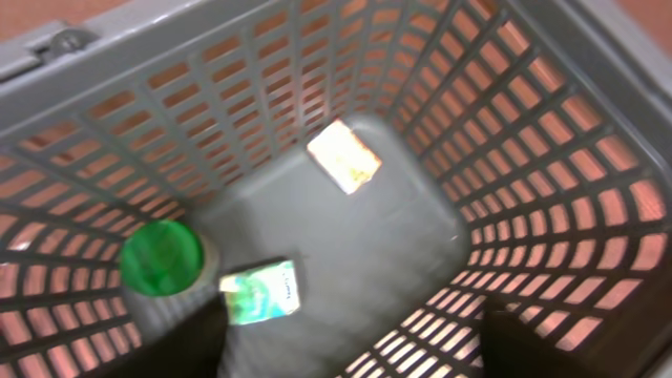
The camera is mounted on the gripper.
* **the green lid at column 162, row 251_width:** 6.7 cm
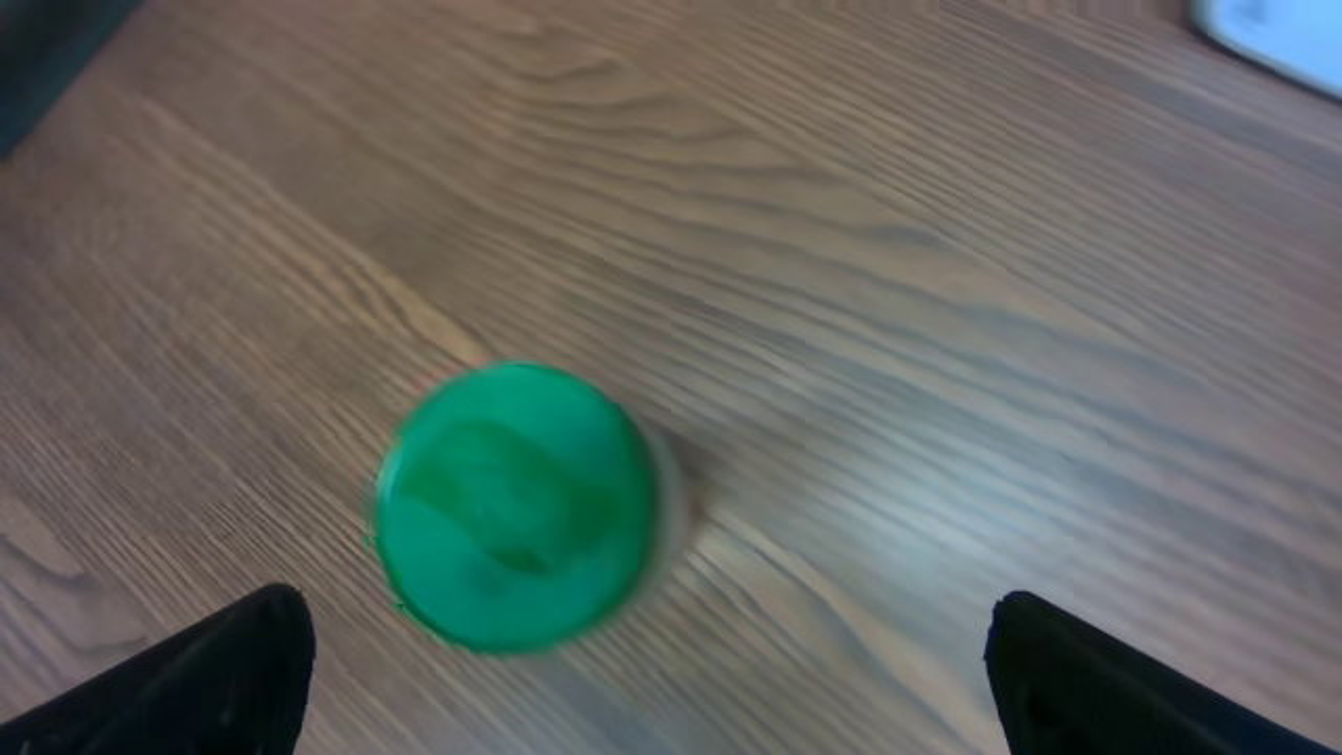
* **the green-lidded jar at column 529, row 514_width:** 6.6 cm
